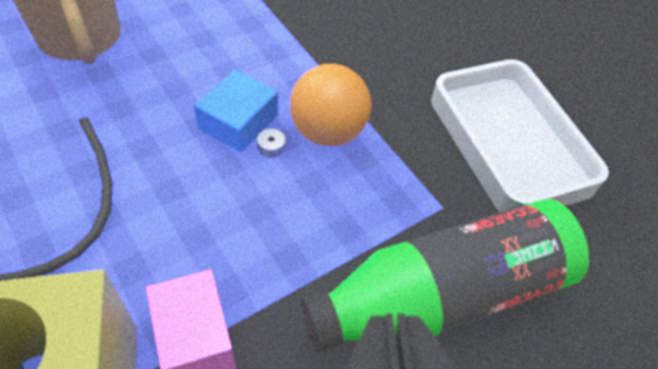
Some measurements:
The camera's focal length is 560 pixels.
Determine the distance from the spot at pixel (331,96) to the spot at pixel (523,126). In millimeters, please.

161

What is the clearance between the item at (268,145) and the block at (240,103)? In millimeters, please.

4

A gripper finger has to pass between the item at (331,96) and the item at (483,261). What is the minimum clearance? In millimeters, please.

90

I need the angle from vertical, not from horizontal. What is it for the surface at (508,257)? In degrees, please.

70

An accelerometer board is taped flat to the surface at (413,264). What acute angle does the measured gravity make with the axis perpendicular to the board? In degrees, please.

8

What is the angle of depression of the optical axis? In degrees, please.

54

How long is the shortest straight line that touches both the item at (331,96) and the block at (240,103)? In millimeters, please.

12

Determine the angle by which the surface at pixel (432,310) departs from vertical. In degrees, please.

40

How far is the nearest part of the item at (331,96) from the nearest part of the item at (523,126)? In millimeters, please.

61

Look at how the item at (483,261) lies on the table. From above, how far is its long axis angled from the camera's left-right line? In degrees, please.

21

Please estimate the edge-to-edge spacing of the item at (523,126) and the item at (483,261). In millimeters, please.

8

